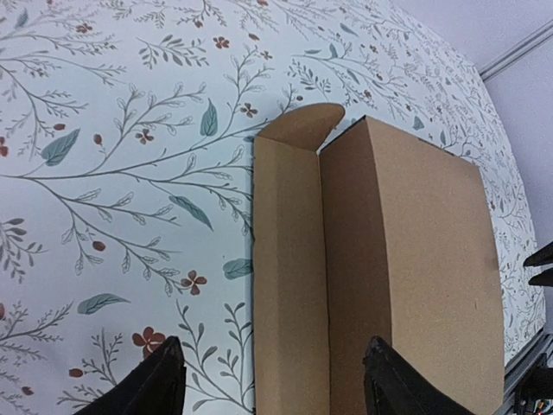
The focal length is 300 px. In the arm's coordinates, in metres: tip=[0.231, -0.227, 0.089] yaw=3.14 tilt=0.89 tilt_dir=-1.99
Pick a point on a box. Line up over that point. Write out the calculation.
Box: at (375, 244)
Spot straight below the gripper: (211, 333)
Offset right in the picture ≈ 0.087 m
Offset up in the picture ≈ 0.055 m
Picture right, in the arm's axes = (cos(yaw), sin(yaw)) = (cos(3.14), sin(3.14)) = (-1.000, 0.002)
Picture up, in the arm's axes = (-sin(yaw), cos(yaw)) = (-0.002, -1.000)
Move = offset right × picture right + offset up × picture up = 0.087 × (-1.000, 0.002) + 0.055 × (-0.002, -1.000) = (-0.087, -0.055) m
Target = tip + move = (0.231, -0.227) + (-0.087, -0.055) = (0.144, -0.282) m
Length of the move = √((-0.087)² + (-0.055)²) = 0.103 m
Lined up before moving (within 0.02 m)? 0.103 ≥ 0.02, so no
